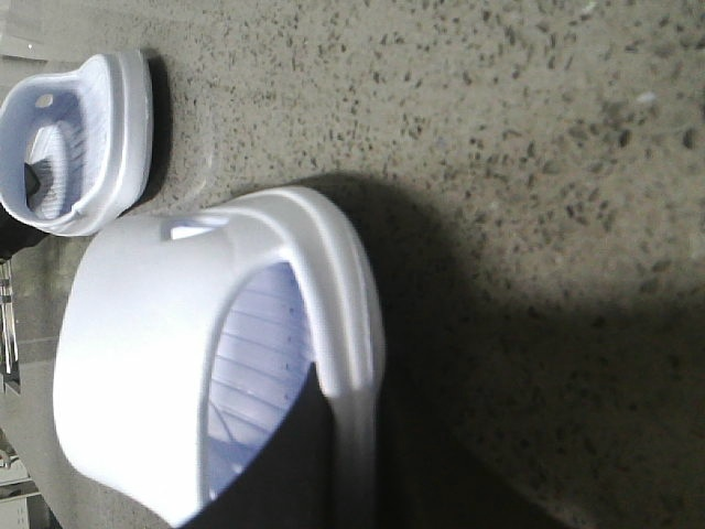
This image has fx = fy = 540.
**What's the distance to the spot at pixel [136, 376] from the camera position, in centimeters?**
It's roughly 14.2 centimeters from the lens.

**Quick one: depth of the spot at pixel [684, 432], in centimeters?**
It's roughly 9.1 centimeters from the lens.

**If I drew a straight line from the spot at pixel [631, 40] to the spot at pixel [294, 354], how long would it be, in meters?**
Straight line: 0.114 meters.

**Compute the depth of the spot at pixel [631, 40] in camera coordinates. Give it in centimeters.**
The depth is 9.4 centimeters.

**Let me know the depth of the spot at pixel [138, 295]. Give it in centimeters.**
I'd estimate 15.0 centimeters.

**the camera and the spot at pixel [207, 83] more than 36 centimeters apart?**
no

